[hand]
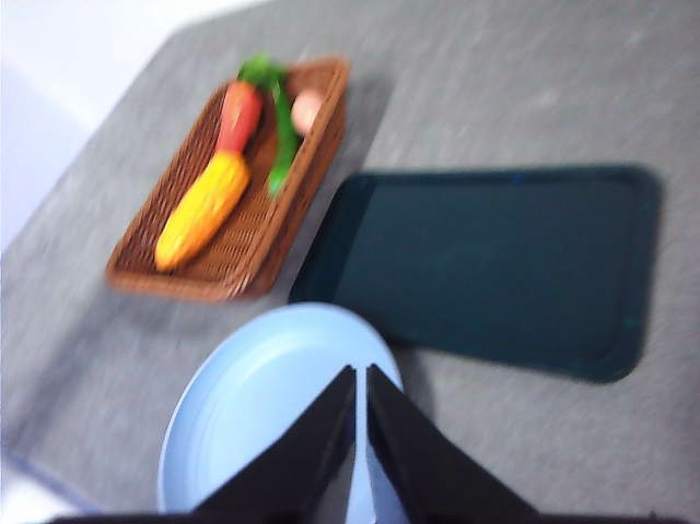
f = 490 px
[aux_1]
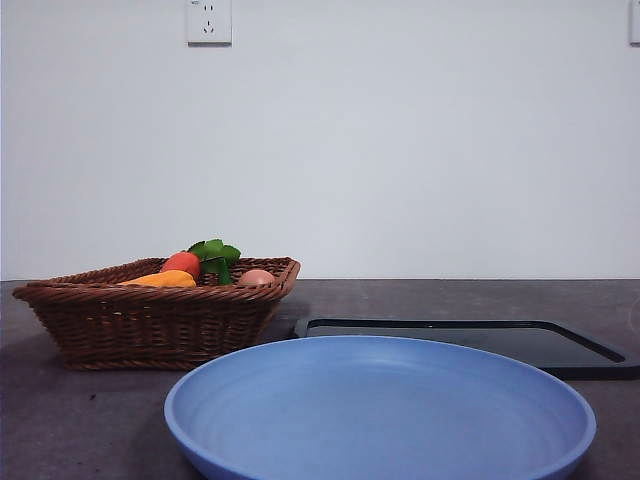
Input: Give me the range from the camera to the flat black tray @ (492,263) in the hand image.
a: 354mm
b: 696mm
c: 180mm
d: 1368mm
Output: a: 354mm
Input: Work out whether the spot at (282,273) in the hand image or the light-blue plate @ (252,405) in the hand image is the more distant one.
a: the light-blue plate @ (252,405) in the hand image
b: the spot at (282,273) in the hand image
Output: b: the spot at (282,273) in the hand image
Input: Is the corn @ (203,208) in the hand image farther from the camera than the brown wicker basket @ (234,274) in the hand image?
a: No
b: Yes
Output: b: Yes
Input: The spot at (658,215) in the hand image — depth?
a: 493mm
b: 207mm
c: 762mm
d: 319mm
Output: d: 319mm
